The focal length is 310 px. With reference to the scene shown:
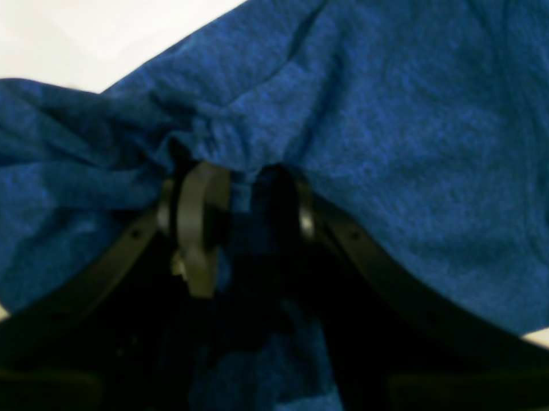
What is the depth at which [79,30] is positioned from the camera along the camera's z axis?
9.9 centimetres

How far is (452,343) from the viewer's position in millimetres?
50

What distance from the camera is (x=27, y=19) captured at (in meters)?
0.095

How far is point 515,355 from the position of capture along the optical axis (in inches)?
1.88

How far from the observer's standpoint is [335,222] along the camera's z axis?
8.6 cm

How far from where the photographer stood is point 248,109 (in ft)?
0.341

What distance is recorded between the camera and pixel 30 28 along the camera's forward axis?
96mm

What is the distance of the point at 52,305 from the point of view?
0.058 meters

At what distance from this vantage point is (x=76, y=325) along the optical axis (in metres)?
0.053
